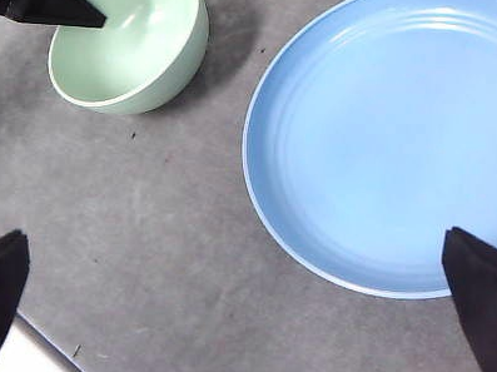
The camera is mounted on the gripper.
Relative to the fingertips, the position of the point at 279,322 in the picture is lower.
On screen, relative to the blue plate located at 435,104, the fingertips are lower.
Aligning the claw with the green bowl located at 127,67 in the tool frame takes 9cm to the left and 6cm down.
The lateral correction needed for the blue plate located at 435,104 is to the right.
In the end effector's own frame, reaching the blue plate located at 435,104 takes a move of 12cm to the right, 5cm down and 22cm forward.
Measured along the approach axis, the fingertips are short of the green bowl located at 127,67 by 35cm.
